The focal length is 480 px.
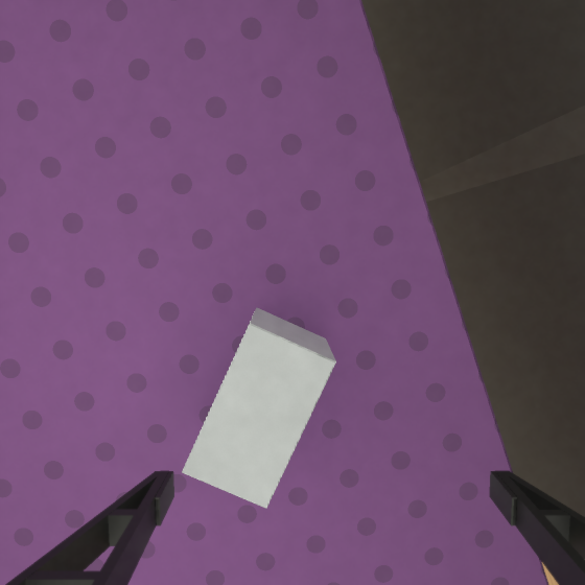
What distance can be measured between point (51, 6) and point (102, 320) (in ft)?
0.656

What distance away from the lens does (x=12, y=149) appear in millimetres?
306

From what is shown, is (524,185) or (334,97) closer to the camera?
(334,97)

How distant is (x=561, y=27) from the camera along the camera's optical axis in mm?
397

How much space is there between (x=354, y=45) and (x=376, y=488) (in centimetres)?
29.7

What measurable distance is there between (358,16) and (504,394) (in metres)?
0.725

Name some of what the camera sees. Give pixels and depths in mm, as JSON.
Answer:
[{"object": "box", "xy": [261, 408], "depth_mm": 259}]

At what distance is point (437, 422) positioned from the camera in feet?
1.082

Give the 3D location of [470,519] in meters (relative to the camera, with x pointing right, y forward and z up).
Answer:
(0.126, 0.337, -0.161)

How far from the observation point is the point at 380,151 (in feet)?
1.020

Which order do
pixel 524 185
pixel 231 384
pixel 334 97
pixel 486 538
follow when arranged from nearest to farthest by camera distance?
pixel 231 384
pixel 334 97
pixel 486 538
pixel 524 185

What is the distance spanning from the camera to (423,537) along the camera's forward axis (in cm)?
33.8

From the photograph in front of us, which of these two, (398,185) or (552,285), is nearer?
(398,185)

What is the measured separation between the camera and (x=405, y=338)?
12.74 inches

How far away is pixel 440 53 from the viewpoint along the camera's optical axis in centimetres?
62.7

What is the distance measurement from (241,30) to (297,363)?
21.2 centimetres

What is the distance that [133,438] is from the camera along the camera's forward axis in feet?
1.072

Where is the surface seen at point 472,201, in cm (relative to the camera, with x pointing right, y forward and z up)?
(26.0, 68.8, 13.2)
